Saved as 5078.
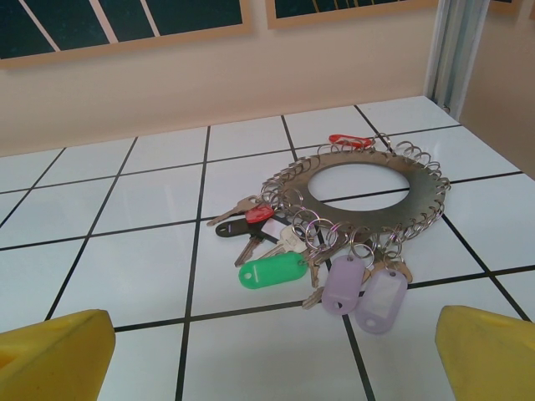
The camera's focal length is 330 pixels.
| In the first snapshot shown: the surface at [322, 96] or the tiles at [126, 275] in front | The tiles at [126, 275] |
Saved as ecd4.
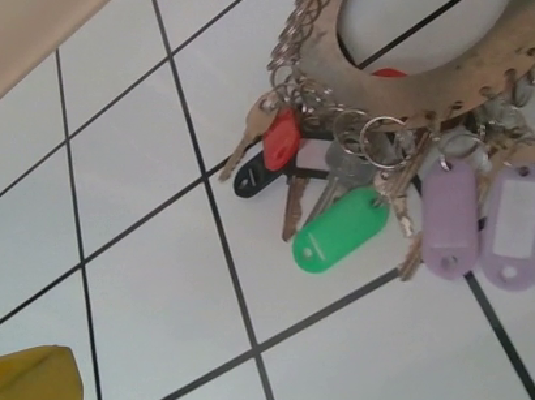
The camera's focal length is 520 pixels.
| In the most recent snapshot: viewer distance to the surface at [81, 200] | 14 inches |
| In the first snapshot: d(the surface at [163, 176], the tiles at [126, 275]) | 5 inches |
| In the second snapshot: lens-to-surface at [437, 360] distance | 7 inches |
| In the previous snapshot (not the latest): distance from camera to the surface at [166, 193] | 13 inches |
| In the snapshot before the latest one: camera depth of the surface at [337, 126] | 16 inches |
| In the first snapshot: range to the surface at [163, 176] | 14 inches |
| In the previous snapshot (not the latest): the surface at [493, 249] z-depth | 9 inches |
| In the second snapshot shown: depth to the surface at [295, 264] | 9 inches |
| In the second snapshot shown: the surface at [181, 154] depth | 12 inches |
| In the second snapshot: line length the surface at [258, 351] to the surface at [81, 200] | 7 inches |
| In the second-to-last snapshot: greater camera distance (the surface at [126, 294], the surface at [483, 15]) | The surface at [483, 15] |
